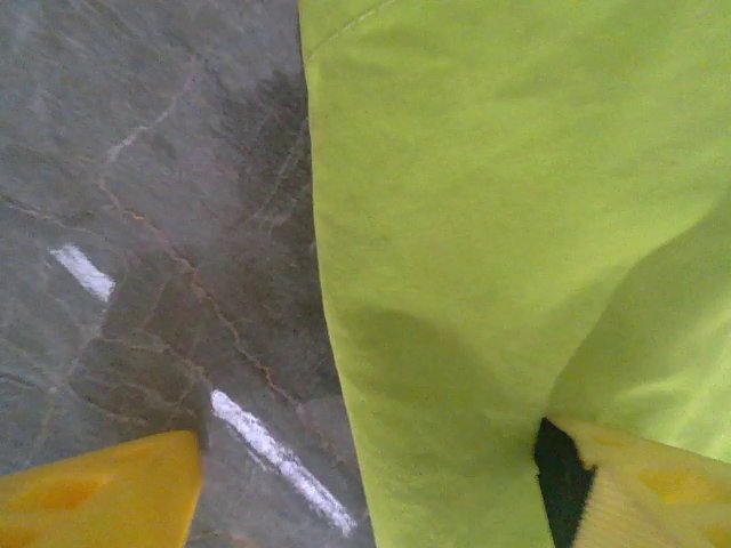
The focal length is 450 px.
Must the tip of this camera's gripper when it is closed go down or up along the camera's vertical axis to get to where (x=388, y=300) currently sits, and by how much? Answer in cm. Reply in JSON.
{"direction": "up", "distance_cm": 3.0}

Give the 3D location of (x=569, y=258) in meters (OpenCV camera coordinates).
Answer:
(0.041, -0.003, 0.087)

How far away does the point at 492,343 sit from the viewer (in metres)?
0.089

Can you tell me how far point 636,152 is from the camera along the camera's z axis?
0.276 ft

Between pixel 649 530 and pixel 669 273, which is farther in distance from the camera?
pixel 669 273

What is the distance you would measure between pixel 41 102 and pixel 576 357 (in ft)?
0.362

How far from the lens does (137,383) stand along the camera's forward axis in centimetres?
9.2

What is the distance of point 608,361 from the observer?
9.2 centimetres

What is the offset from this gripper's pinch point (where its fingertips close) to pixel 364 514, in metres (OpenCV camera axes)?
(0.000, 0.024, 0.016)

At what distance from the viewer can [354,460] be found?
105 millimetres

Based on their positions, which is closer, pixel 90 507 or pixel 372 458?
pixel 90 507

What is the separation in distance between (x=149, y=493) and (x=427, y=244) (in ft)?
0.210

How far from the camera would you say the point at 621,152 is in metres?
0.084

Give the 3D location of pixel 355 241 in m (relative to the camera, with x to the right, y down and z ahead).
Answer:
(-0.001, -0.006, 0.082)

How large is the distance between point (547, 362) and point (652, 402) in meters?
0.025

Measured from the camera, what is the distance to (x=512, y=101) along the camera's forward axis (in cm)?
7.9

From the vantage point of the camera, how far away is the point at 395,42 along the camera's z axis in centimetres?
7.5

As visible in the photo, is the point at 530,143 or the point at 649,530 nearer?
the point at 649,530

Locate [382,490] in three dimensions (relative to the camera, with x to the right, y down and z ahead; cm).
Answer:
(0.5, 4.6, 9.6)

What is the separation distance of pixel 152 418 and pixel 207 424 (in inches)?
0.45

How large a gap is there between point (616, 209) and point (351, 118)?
0.054 m

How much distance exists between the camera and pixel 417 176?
80 millimetres

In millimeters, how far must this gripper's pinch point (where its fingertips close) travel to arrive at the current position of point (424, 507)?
21

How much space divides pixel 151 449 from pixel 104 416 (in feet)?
0.070

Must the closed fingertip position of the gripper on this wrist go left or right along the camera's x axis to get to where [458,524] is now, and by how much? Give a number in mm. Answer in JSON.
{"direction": "right", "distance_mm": 21}
